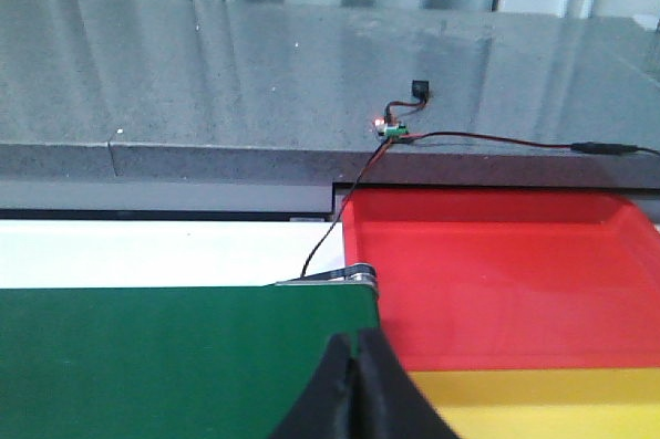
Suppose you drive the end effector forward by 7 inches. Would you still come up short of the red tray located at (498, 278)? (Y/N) Y
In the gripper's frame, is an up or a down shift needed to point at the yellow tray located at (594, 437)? down
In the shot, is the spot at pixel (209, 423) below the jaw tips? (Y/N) Y
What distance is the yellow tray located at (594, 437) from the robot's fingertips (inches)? 14 inches
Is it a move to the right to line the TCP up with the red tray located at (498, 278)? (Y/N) Y
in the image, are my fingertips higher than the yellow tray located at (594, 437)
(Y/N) Y
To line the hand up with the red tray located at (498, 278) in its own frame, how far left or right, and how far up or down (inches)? 6 inches to the right and 7 inches down
